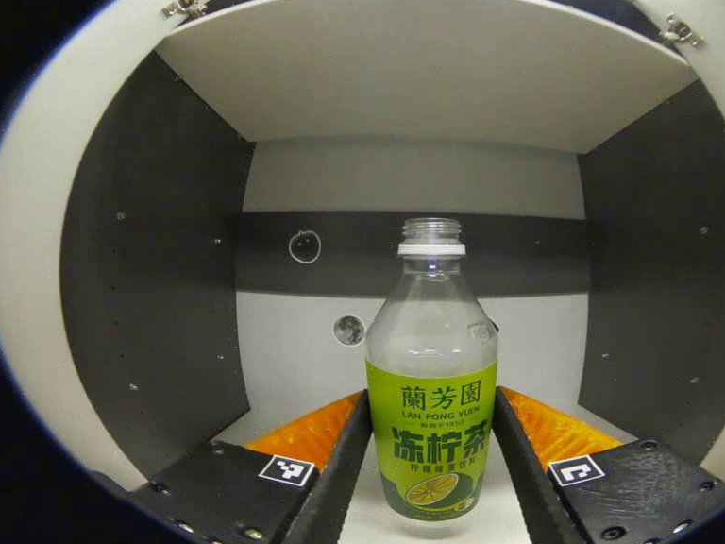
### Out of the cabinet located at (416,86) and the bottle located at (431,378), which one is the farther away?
The cabinet, it's more distant.

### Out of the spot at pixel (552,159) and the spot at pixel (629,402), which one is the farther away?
The spot at pixel (552,159), it's more distant.

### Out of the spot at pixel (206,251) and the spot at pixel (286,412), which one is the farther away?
The spot at pixel (286,412), it's more distant.

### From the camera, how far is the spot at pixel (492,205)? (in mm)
About 346 millimeters.

